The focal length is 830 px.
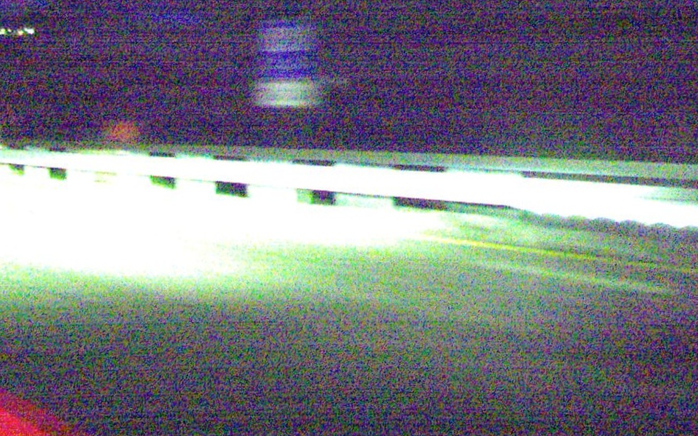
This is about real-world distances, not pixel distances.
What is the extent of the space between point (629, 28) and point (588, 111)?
581 centimetres

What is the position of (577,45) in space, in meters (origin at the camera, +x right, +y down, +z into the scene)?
(15.35, -11.16, 53.94)

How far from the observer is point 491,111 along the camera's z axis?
5850 cm

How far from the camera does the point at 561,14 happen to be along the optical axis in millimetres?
54764

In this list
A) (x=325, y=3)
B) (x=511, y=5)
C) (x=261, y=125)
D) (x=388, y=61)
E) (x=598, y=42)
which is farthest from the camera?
(x=261, y=125)

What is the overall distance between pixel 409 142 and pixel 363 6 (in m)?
15.5

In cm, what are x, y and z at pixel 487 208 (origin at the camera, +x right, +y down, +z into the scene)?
(169, -12, 1004)

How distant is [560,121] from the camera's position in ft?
173

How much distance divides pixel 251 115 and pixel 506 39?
1130 inches

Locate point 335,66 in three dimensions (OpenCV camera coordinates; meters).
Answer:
(-1.13, -12.56, 69.93)

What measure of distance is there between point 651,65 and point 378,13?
24263mm

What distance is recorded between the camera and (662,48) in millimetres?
49892

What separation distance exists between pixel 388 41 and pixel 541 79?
14.9 metres

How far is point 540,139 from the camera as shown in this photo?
177 ft

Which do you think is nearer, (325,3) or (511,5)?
(511,5)

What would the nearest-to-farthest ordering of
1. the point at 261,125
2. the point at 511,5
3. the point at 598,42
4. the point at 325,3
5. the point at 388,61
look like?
the point at 598,42, the point at 511,5, the point at 388,61, the point at 325,3, the point at 261,125

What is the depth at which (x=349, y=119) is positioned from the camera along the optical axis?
68.3m

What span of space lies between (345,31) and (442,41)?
10818 mm

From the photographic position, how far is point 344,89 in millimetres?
68978

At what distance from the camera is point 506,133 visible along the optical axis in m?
52.7

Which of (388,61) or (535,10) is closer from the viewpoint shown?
(535,10)

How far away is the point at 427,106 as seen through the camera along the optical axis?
62.6 meters
